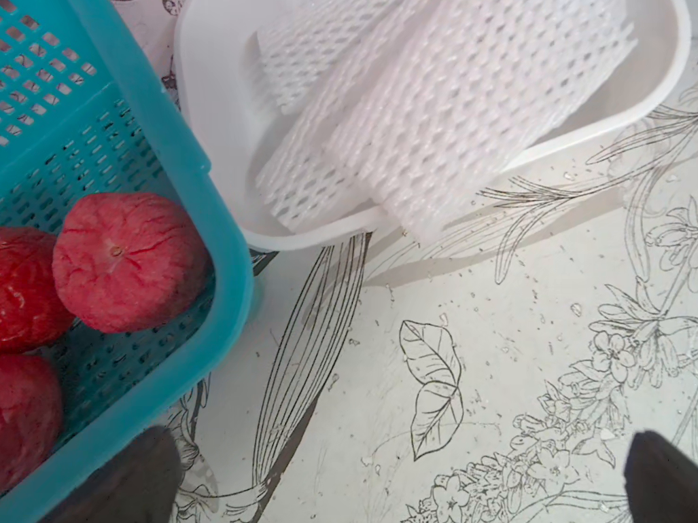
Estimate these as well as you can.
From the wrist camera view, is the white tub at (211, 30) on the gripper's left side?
Yes.
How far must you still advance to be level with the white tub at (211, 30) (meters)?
0.213m from the fingertips.
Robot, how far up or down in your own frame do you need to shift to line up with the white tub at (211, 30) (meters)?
Approximately 0.050m up.
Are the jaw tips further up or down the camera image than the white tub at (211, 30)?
In the camera image, the jaw tips appear further down.
